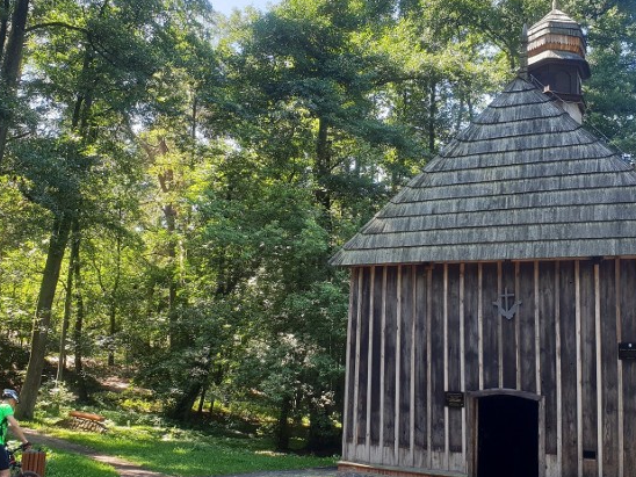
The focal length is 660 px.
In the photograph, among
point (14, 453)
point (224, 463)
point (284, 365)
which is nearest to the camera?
point (14, 453)

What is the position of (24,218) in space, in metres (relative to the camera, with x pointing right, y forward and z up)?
(-9.62, 21.60, 0.63)

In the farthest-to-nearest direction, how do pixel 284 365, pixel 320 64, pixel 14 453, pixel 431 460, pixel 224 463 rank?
pixel 320 64
pixel 284 365
pixel 224 463
pixel 431 460
pixel 14 453

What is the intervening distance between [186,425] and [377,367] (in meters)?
13.2

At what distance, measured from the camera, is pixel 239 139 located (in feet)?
76.9

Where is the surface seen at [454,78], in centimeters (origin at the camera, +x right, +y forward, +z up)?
(530, 2608, 620)

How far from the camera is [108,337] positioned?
2527 centimetres

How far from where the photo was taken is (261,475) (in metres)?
15.5

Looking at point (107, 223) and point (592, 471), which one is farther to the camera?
point (107, 223)

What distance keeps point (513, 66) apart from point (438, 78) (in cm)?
646

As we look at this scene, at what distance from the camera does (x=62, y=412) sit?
23530mm

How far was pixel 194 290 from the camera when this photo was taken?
2554cm

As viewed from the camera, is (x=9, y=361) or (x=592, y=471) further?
(x=9, y=361)

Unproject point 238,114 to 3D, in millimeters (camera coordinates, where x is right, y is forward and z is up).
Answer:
(-2777, 23248, 4308)

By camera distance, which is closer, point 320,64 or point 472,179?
point 472,179

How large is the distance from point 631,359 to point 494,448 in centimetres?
535

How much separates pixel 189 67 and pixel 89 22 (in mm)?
3351

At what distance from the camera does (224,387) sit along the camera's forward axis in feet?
71.9

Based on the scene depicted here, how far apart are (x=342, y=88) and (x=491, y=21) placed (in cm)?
1065

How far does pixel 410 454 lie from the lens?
12805 mm

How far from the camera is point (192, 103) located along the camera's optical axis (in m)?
25.5

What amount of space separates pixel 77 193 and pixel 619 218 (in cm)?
1345

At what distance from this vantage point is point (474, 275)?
511 inches
